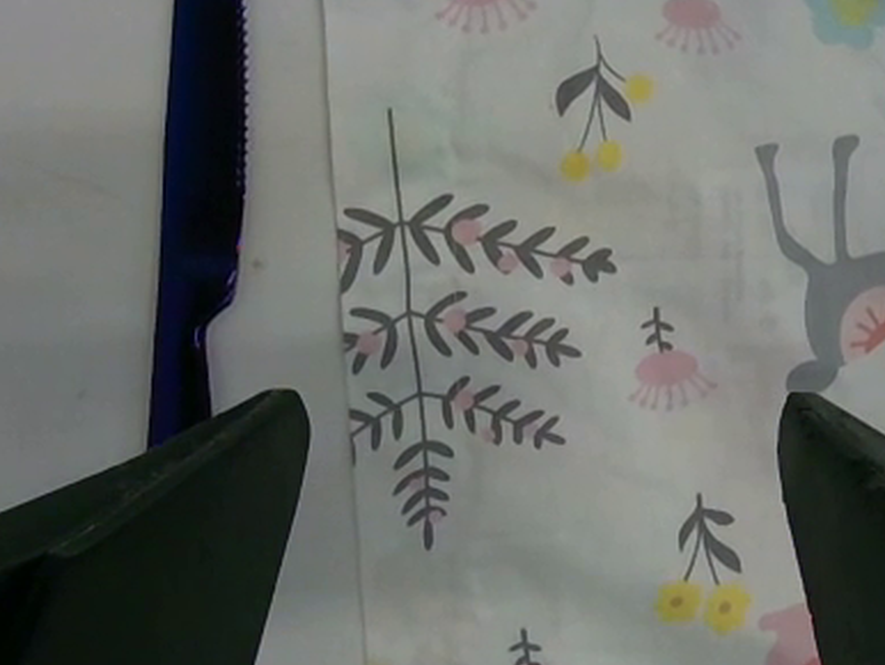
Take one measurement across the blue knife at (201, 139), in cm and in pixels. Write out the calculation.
Actual size ≈ 1.9 cm
Edges: (166, 138), (244, 142)
Size in the image = √((244 - 166)² + (142 - 138)²) = 78 px
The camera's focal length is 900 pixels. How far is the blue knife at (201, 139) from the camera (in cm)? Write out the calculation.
Depth = focal length × actual size / size in the image = 900 × 1.9 / 78 = 21.9 cm
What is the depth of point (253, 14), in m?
0.23
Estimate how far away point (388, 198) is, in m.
0.23
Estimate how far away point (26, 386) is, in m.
0.23
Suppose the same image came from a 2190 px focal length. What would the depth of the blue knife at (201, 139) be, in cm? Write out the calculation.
Depth = focal length × actual size / size in the image = 2190 × 1.9 / 78 = 53.3 cm
